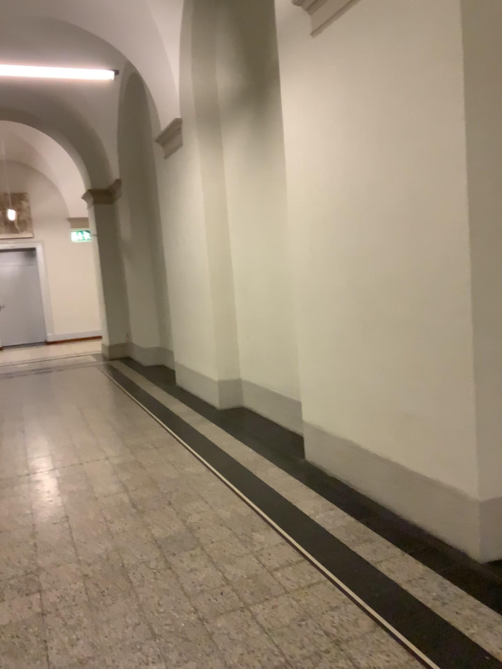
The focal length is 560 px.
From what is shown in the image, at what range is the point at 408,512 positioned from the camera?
3.02 m

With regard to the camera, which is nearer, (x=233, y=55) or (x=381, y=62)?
(x=381, y=62)

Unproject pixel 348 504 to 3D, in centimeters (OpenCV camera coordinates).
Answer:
(57, 104, 326)

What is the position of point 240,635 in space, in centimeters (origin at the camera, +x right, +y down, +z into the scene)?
(-4, 121, 219)

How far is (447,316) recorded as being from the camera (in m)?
2.60

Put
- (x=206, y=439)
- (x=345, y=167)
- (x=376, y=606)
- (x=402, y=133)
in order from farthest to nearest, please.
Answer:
(x=206, y=439) → (x=345, y=167) → (x=402, y=133) → (x=376, y=606)

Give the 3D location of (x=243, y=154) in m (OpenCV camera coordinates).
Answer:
(-0.06, -1.52, 4.90)

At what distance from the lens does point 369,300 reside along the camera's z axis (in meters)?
3.17

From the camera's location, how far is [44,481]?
13.2 ft

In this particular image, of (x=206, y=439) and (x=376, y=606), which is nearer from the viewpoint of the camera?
(x=376, y=606)

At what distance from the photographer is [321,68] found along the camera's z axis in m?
3.34

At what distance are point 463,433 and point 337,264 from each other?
1.30m

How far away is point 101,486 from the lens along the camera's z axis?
3836 mm

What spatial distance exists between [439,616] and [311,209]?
7.93ft

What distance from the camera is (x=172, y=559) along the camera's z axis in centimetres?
279

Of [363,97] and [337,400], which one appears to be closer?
[363,97]

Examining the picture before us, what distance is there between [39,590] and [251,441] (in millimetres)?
2240

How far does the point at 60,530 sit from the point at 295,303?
212 centimetres

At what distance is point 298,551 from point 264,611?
1.63 ft

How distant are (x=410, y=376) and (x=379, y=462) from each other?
0.64 meters

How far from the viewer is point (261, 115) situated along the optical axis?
4.65m

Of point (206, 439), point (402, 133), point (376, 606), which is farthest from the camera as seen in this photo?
point (206, 439)

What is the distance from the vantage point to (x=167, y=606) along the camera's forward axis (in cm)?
240
